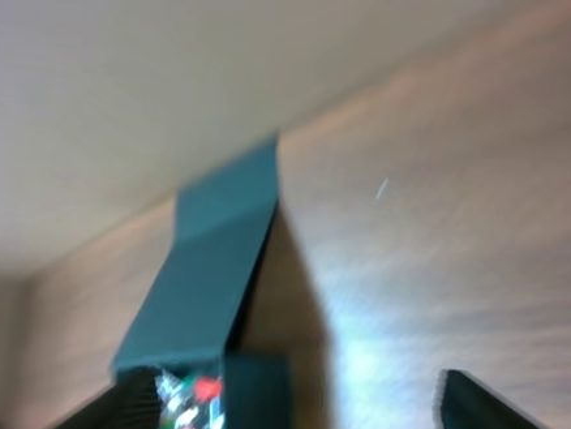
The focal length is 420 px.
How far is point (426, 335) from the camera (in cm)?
32.0
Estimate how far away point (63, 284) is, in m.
0.82
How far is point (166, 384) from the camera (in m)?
0.48
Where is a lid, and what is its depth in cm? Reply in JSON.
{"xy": [180, 330], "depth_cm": 41.5}
